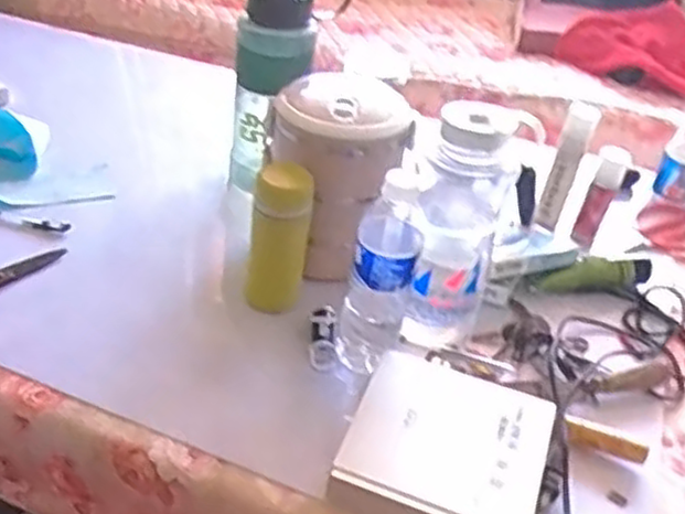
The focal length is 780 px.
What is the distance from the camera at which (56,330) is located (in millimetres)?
870

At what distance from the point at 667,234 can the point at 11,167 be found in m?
0.88

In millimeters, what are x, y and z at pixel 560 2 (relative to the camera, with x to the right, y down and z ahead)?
(434, -514, 1720)

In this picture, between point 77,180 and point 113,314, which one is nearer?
point 113,314

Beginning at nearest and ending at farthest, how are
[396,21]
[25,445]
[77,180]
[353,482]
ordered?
1. [353,482]
2. [25,445]
3. [77,180]
4. [396,21]

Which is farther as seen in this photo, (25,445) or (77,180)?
(77,180)

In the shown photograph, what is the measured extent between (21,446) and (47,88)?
790mm

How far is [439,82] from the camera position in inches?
60.54

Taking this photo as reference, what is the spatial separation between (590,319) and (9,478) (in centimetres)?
66.7

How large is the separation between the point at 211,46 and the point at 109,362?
38.06 inches

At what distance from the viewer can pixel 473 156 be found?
0.76 m

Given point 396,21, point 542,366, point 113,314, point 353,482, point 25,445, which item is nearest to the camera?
point 353,482

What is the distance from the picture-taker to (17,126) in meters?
1.08

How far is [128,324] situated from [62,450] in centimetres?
25.5

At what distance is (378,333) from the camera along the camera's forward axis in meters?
0.80

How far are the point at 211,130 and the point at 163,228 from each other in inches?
31.81

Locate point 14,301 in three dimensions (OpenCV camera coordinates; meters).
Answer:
(-0.362, 0.049, 0.826)

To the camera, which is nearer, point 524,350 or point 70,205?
point 524,350

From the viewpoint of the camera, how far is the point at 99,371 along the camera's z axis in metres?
0.92

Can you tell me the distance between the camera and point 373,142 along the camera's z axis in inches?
32.87

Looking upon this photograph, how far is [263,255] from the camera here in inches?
32.07

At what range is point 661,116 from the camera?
1535 mm

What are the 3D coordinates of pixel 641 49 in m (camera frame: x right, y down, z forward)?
(0.554, -0.389, 1.614)
